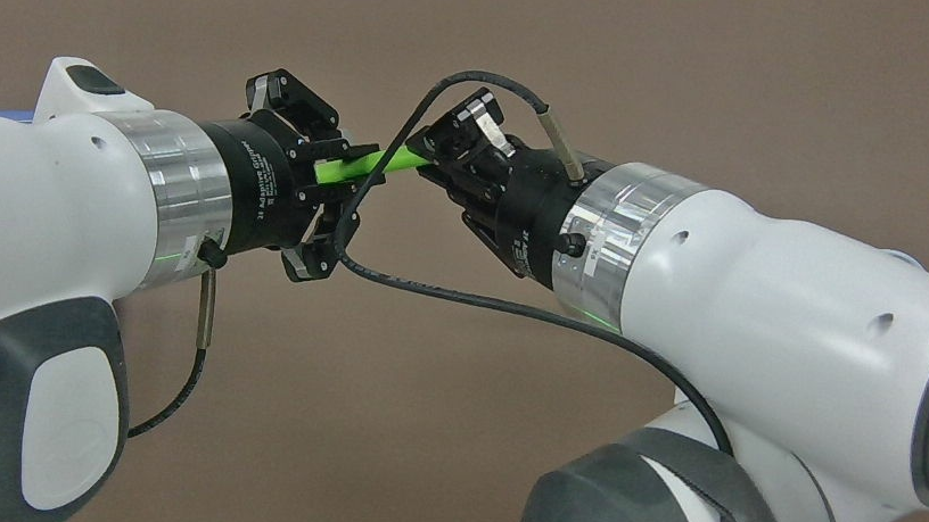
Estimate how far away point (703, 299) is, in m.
0.32
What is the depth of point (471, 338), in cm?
86.3
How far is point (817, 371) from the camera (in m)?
0.28
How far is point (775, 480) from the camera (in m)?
0.32
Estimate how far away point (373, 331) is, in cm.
86.4
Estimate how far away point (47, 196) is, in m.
0.31
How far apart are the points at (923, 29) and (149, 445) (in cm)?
101.3
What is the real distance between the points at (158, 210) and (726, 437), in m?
0.27
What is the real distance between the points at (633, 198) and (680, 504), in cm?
13.4
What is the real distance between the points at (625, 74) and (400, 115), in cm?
27.1
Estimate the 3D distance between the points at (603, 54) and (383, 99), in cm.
26.7
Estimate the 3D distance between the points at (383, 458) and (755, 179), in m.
0.53
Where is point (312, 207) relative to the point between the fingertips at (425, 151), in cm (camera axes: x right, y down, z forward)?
-6.8, 4.1, -5.3
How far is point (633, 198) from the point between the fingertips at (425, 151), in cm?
21.3
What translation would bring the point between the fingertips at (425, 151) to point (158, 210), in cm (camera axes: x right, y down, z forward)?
-11.3, 4.9, -18.9
